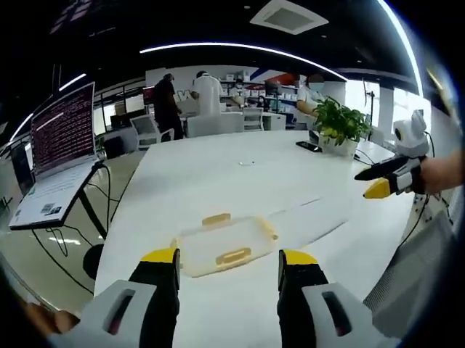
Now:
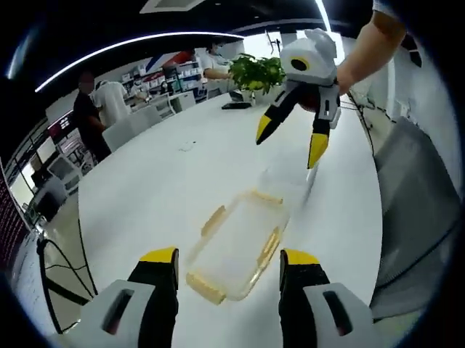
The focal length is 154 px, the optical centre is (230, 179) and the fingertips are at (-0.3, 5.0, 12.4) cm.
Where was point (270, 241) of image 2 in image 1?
[236, 253]
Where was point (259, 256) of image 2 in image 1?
[219, 257]
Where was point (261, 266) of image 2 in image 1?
[220, 267]
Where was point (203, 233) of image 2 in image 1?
[204, 224]
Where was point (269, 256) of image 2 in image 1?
[230, 264]
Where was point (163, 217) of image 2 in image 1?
[191, 201]
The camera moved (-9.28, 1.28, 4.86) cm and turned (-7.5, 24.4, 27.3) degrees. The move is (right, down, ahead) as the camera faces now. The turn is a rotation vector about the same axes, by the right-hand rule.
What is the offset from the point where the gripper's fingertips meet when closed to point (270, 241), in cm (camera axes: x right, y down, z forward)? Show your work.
Match in image 1: (236, 253)
Lens distortion: small
Corrected for the turn = (236, 253) rotated by (7.5, -24.4, -27.3) degrees = (201, 236)
Parallax in x = 201 - 270 = -69 px
Pixels from centre = 201 - 230 = -29 px
Depth = (focal length · move right - pixels from centre · move ahead) / parallax = (154 · (-9.28) - (-29) · 4.86) / (-69) = (-1429.12 - (-140.94)) / (-69) = -1288.18 / (-69) = 18.7 cm
Right of the camera ≈ 5.3 cm
Down from the camera ≈ 8.1 cm
From the fingertips = (right, down, depth) - fingertips = (5.3, 8.1, 18.7) - (-0.3, 5.0, 12.4) = (5.6, 3.1, 6.3) cm
Between the fingers? no
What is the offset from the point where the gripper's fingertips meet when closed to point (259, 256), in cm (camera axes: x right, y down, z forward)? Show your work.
Match in image 1: (219, 257)
Lens distortion: small
Corrected for the turn = (219, 257) rotated by (7.5, -24.4, -27.3) degrees = (188, 250)
Parallax in x = 188 - 259 = -71 px
Pixels from centre = 188 - 230 = -42 px
Depth = (focal length · move right - pixels from centre · move ahead) / parallax = (154 · (-9.28) - (-42) · 4.86) / (-71) = (-1429.12 - (-204.12)) / (-71) = -1225 / (-71) = 17.3 cm
Right of the camera ≈ 3.7 cm
Down from the camera ≈ 9.6 cm
From the fingertips = (right, down, depth) - fingertips = (3.7, 9.6, 17.3) - (-0.3, 5.0, 12.4) = (4.0, 4.6, 4.9) cm
Between the fingers? no
